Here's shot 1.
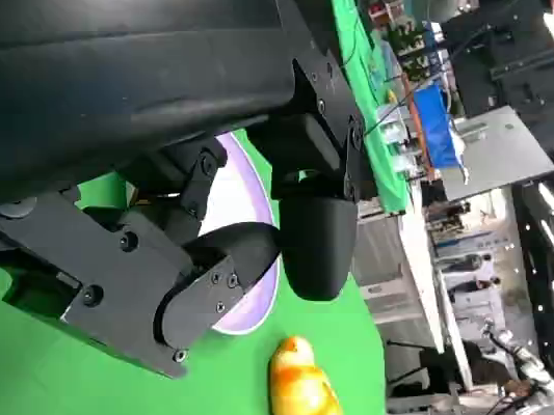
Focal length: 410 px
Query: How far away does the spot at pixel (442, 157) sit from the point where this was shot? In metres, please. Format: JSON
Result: {"value_m": 1.104}
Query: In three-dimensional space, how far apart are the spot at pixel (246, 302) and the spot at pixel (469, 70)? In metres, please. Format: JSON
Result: {"value_m": 2.268}
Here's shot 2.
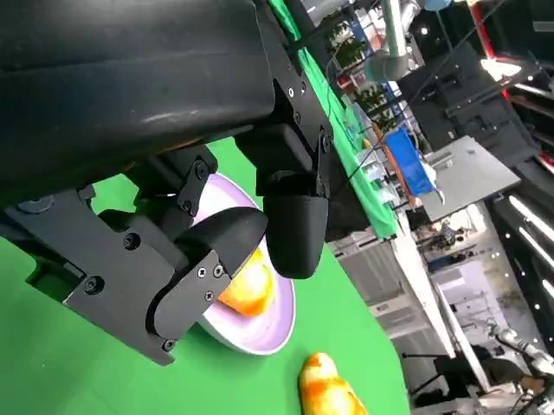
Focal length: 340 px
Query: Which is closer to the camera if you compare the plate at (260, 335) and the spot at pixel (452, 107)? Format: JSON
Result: {"value": "plate at (260, 335)"}
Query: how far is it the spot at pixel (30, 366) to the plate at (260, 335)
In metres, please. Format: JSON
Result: {"value_m": 0.204}
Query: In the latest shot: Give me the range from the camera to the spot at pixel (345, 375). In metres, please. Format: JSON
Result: {"value_m": 0.492}
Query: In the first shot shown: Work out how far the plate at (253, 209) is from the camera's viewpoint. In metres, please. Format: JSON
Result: {"value_m": 0.440}
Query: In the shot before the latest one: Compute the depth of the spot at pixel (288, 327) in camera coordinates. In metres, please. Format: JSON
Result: {"value_m": 0.461}
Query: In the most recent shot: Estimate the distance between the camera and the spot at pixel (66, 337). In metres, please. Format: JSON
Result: {"value_m": 0.195}
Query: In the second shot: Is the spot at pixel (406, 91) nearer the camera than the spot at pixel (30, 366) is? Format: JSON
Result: {"value": false}
